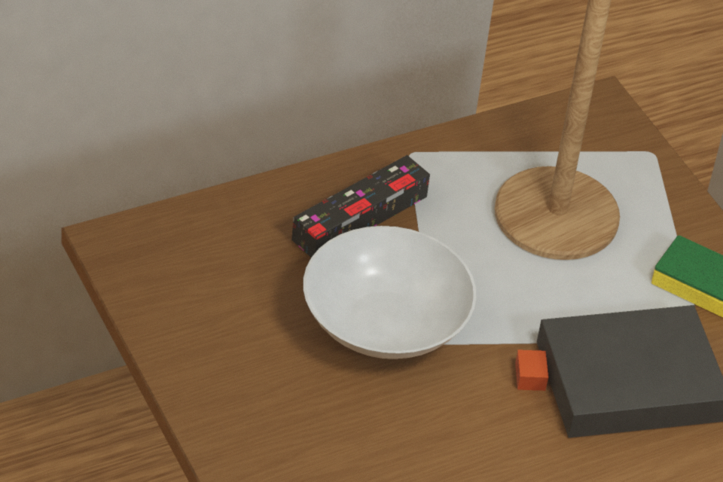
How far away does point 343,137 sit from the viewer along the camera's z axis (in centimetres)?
317.4

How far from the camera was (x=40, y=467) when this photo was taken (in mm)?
3161

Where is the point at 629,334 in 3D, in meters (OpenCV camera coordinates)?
(0.289, 0.101, 2.484)

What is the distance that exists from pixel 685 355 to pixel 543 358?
0.501ft

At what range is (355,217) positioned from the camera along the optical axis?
2.58 meters

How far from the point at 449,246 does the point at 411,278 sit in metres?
0.08

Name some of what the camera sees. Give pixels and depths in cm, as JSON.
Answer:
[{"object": "box", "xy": [632, 370], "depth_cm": 244.8}]

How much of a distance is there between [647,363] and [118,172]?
2.854ft

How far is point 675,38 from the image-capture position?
12.843 feet

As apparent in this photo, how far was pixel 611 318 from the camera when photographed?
249.8cm

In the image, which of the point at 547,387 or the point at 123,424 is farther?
the point at 123,424

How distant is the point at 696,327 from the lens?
2500 mm

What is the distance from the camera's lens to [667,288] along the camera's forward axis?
8.474 feet

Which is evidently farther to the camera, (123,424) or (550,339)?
(123,424)

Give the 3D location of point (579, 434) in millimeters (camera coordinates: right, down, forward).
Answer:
(230, 205, 2425)

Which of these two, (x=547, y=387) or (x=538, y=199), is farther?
(x=538, y=199)

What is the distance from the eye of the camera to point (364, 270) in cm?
255.2

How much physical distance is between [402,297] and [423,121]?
724 mm
